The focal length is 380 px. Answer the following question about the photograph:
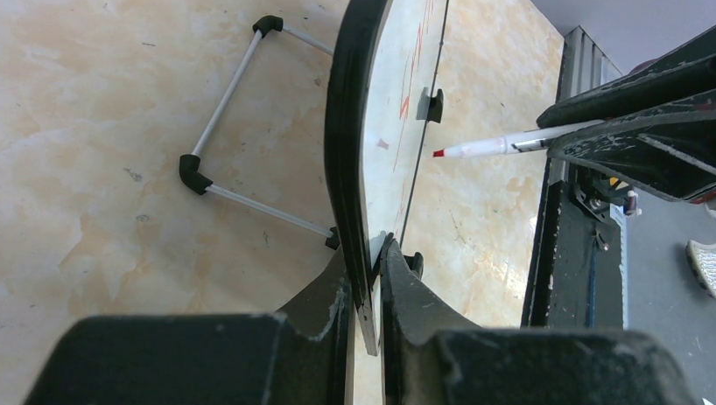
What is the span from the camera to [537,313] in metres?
0.35

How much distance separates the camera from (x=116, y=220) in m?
0.20

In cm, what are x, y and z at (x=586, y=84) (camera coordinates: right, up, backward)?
(36.1, 18.7, -58.3)

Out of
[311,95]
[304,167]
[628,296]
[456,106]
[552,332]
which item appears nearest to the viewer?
[552,332]

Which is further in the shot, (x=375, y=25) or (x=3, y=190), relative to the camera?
(x=3, y=190)

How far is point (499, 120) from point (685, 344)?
1.227ft

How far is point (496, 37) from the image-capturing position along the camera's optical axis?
1.626ft

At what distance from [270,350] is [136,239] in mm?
201

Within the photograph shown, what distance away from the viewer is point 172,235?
21.4 cm

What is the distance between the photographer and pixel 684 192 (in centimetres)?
17.9

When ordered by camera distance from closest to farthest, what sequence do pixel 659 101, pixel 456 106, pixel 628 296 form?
pixel 659 101 < pixel 456 106 < pixel 628 296

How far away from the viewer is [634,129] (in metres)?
0.16

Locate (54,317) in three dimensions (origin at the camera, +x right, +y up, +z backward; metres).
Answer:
(-0.140, -0.053, -0.177)

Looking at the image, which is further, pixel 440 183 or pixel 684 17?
pixel 684 17

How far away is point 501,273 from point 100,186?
31.1 cm

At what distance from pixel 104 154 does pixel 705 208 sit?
0.90 metres

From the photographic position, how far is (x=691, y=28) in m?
0.60

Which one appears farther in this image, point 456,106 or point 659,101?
point 456,106

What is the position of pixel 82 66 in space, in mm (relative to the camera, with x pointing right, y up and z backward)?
(-159, 79, -220)

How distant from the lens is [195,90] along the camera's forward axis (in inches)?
9.84

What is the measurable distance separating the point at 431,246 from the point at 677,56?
0.20 meters

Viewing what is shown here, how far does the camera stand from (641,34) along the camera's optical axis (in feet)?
2.08

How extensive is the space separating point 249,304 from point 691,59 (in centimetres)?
24.6
